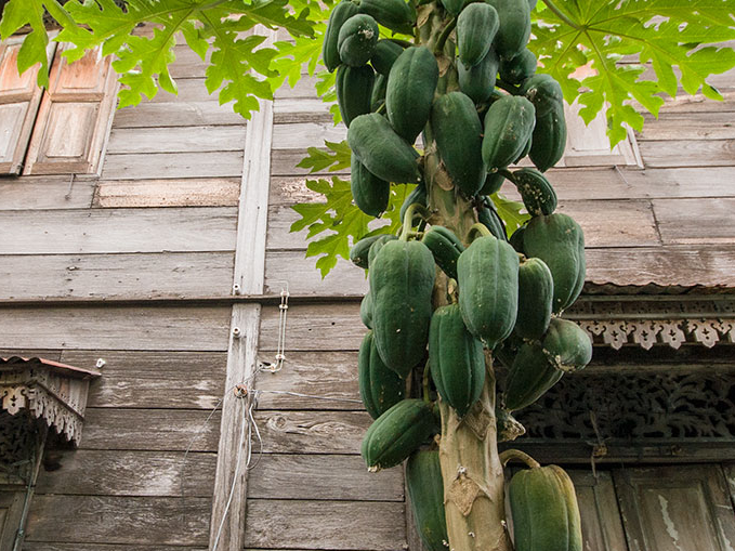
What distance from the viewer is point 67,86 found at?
195 inches

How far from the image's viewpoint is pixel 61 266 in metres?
4.15

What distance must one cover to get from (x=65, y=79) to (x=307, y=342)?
277 centimetres

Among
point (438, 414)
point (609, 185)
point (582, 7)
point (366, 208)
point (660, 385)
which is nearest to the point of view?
point (438, 414)

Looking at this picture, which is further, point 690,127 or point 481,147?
point 690,127

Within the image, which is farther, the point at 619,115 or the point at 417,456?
the point at 619,115

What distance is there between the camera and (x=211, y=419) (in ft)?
12.1

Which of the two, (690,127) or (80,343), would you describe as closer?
(80,343)

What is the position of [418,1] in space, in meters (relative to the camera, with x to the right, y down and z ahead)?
(0.10, -0.56, 1.49)

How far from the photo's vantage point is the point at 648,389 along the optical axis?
3611 mm

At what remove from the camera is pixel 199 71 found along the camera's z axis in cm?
498

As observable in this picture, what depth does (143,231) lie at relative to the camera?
168 inches

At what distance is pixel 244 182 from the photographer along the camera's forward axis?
4421 millimetres

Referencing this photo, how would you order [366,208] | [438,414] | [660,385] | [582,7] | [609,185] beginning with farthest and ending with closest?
[609,185] → [660,385] → [582,7] → [366,208] → [438,414]

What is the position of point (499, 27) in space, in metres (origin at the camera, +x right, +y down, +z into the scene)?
(0.24, -0.45, 1.34)

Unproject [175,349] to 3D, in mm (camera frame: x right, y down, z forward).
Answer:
(-1038, 397, 3876)

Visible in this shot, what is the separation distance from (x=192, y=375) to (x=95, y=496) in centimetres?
75

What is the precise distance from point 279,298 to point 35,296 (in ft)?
4.69

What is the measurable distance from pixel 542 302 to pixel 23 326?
3556 millimetres

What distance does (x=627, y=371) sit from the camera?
3576mm

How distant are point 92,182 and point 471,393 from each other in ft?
13.0

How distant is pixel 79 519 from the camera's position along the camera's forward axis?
3.44 metres

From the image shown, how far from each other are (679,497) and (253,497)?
1.95m
